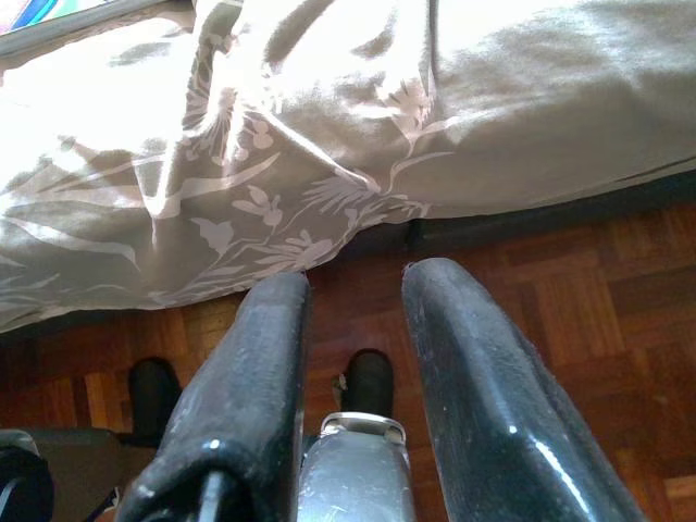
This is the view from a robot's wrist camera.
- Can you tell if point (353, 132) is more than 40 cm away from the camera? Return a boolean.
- false
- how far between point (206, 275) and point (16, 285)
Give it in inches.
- Best guess: 5.5 in.
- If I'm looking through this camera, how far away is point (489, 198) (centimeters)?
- The depth is 34.7 cm.
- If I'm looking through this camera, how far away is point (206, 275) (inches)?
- Somewhere near 15.0 in.
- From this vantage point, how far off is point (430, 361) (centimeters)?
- Roughly 8.3 cm.
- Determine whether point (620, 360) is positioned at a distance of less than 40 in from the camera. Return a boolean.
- true
